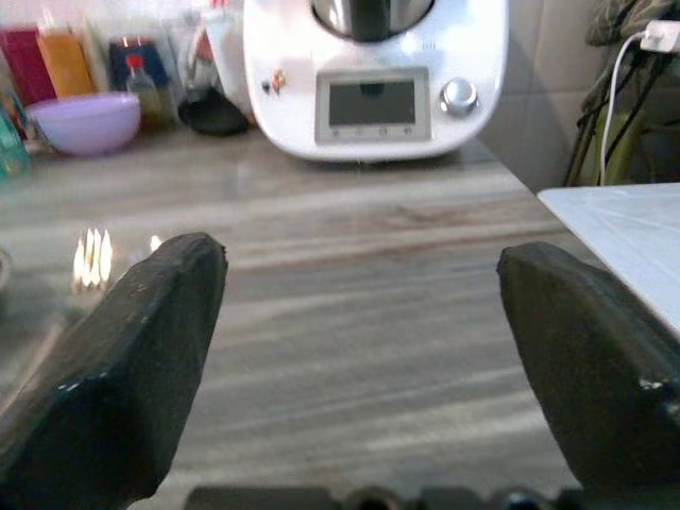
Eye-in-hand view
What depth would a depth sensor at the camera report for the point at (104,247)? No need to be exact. 34 cm.
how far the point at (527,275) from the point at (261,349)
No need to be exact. 17 cm.
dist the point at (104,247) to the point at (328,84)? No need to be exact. 28 cm.
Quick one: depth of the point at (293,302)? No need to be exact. 26 cm.
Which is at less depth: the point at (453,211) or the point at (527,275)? The point at (527,275).
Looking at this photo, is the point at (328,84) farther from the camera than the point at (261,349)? Yes.
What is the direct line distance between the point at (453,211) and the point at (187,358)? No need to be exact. 32 cm.
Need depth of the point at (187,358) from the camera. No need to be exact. 8 cm.
